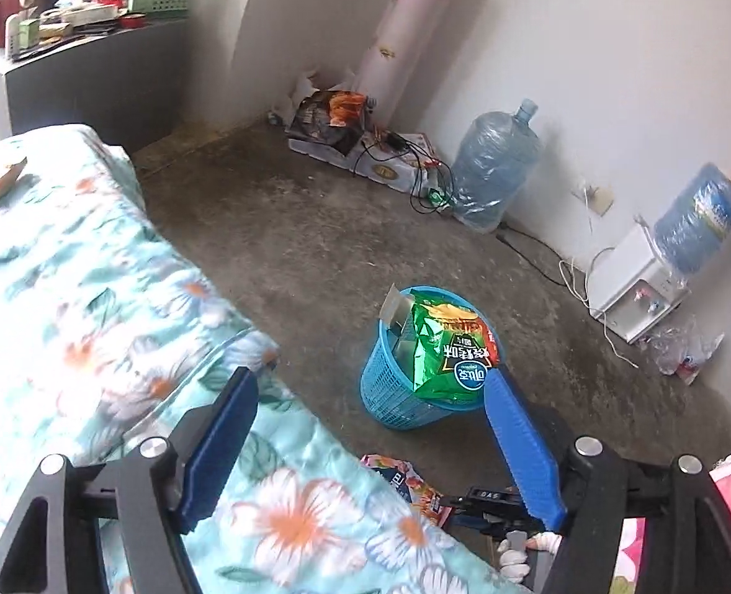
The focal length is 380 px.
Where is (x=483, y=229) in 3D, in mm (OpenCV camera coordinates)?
(444, -253, 1380)

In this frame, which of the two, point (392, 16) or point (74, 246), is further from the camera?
point (392, 16)

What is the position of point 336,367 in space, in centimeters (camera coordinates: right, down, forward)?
(-6.4, 15.3, 82.6)

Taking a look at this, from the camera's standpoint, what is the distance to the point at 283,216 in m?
1.056

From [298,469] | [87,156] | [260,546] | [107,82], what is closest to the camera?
[260,546]

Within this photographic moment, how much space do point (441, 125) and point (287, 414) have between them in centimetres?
146.7

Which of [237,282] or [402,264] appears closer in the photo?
[237,282]

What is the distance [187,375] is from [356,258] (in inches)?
34.67

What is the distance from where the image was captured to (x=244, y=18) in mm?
870

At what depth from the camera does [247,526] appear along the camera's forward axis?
0.533 ft

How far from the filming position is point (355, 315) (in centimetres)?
93.4

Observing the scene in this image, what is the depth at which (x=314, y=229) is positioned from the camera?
1.066 m

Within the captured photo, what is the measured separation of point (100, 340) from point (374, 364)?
0.568 metres

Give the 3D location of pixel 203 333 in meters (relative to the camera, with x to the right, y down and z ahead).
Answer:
(-0.096, 0.022, 0.212)

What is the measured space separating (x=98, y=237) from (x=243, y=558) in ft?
0.719

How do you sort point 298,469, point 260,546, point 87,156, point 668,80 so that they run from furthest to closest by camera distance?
point 668,80 → point 87,156 → point 298,469 → point 260,546

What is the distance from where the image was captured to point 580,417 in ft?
3.222

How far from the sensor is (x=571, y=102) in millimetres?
1129

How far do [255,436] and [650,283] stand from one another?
145.6 cm

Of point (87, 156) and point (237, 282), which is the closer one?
point (87, 156)

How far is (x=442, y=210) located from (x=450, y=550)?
4.141ft

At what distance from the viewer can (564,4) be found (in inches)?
35.79

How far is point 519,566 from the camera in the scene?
34.0cm
